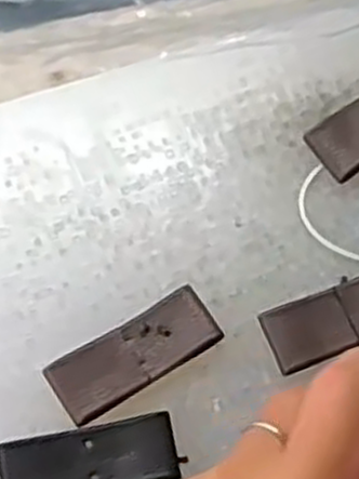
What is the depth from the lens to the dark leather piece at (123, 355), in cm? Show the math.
Opposite edges: (58, 400), (207, 309)
Real span across the line of sight ≈ 6.6 cm
Span in pixels = √((207 - 58)² + (400 - 309)²) = 175 px
Focal length ≈ 860 px
Distance from the camera = focal length × real span / span in pixels = 860 × 6.6 / 175 = 32.4 cm
